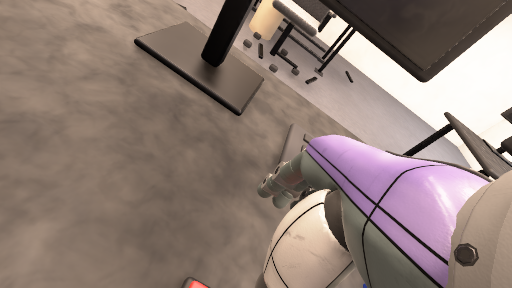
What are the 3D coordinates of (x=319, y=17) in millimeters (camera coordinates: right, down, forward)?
(652, -1300, 2524)

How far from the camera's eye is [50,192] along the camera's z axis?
0.727 ft

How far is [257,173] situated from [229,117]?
11.6 cm

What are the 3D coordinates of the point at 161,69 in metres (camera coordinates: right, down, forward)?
(-0.159, -0.126, 0.414)

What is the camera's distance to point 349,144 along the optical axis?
0.354 ft

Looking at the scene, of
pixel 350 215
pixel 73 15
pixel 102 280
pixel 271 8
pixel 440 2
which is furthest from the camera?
pixel 271 8

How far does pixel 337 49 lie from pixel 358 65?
6.512ft

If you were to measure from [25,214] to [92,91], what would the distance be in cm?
16.8

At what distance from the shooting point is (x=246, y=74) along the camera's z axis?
534 millimetres

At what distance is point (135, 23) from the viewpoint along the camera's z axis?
18.09 inches

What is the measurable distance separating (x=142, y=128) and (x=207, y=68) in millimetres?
200

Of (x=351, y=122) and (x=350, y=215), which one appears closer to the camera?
(x=350, y=215)

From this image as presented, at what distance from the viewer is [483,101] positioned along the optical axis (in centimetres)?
456.0

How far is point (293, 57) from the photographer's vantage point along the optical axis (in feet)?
10.469

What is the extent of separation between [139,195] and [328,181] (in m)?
0.228

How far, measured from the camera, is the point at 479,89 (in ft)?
14.665

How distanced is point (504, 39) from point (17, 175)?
593.0cm

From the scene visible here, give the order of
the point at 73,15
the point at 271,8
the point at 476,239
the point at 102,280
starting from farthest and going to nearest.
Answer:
the point at 271,8
the point at 73,15
the point at 102,280
the point at 476,239

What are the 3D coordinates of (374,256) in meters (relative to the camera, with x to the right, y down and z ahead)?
(0.030, 0.028, 0.062)

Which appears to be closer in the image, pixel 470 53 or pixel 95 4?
pixel 95 4

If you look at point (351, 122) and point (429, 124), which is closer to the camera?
point (351, 122)

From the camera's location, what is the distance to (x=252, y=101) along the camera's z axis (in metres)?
0.504

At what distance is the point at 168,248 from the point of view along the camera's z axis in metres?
0.244
